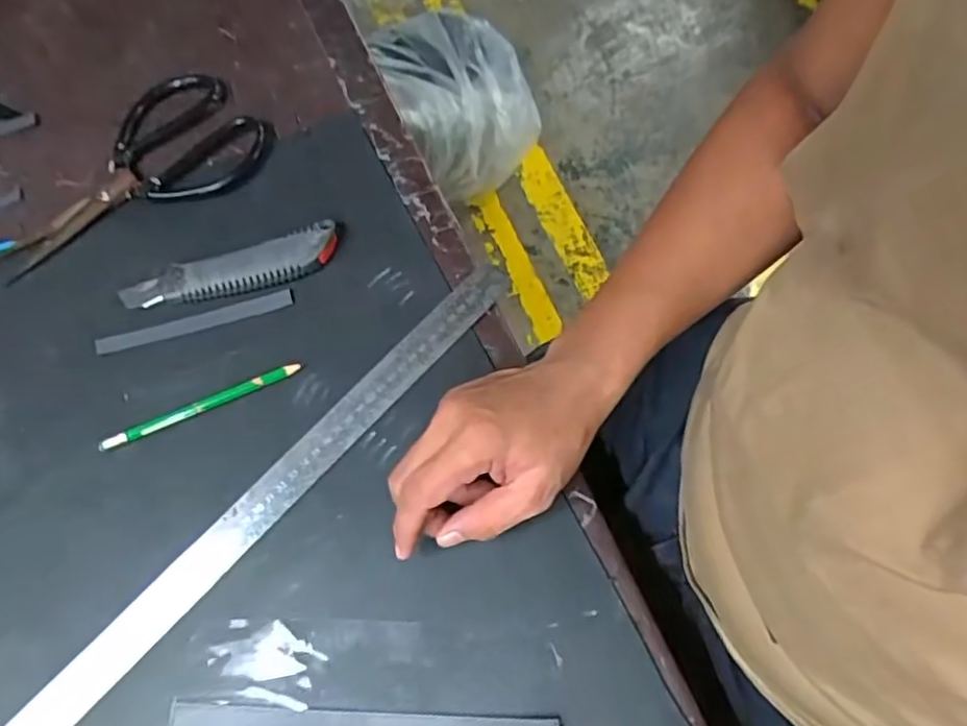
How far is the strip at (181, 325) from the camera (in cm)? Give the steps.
Edge pixels: (95, 349), (292, 296)
Real size across the line of sight ≈ 14.6 cm
Size in pixels = √((292 − 95)² + (349 − 296)²) = 204 px
Focal length ≈ 660 px
Distance from the camera = focal length × real size / size in pixels = 660 × 14.6 / 204 = 47.2 cm
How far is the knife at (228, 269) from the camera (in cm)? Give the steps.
Edge pixels: (123, 304), (338, 241)
Real size across the line of sight ≈ 16.1 cm
Size in pixels = √((338 − 123)² + (304 − 241)²) = 224 px
Distance from the camera = focal length × real size / size in pixels = 660 × 16.1 / 224 = 47.4 cm
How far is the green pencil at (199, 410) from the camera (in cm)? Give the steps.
Edge pixels: (99, 448), (301, 365)
Real size across the line of sight ≈ 14.7 cm
Size in pixels = √((301 − 99)² + (448 − 365)²) = 218 px
Distance from the camera = focal length × real size / size in pixels = 660 × 14.7 / 218 = 44.5 cm
